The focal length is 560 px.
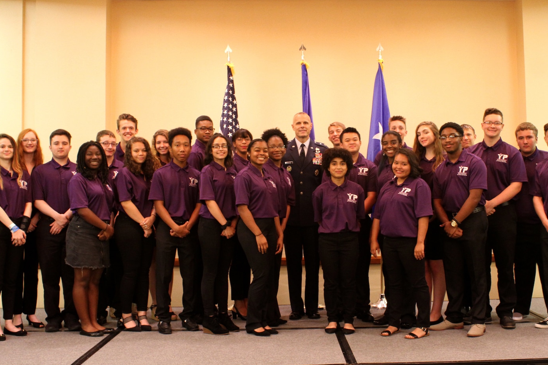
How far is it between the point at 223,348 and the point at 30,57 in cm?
447

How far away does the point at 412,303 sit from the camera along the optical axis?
4.38 metres

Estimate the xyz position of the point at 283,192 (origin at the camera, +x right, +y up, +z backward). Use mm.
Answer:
(79, -81, -4580)

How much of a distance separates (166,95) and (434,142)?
11.8ft

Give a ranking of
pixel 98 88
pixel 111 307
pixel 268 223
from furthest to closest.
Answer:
pixel 98 88
pixel 111 307
pixel 268 223

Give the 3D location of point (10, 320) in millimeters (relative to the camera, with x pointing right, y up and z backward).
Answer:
(-2088, -1094, -4592)

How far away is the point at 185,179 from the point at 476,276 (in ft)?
7.88

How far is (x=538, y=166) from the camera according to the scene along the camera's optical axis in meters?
4.49

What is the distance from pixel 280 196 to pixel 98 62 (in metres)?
3.25

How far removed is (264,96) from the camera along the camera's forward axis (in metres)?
6.78

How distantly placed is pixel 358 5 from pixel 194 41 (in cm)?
205

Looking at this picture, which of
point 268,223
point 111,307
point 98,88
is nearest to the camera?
point 268,223

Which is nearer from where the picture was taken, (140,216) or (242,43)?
(140,216)

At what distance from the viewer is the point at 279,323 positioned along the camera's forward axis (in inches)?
186

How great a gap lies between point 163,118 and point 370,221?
315 cm

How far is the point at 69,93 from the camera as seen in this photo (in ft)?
21.4

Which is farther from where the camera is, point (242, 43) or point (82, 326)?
point (242, 43)

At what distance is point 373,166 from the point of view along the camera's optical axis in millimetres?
4784

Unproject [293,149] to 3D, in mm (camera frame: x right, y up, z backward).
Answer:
(178, 298, -5000)

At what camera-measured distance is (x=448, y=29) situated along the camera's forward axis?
22.1 ft

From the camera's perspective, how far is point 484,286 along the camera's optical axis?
4259 mm

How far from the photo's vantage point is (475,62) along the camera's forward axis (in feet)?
22.1
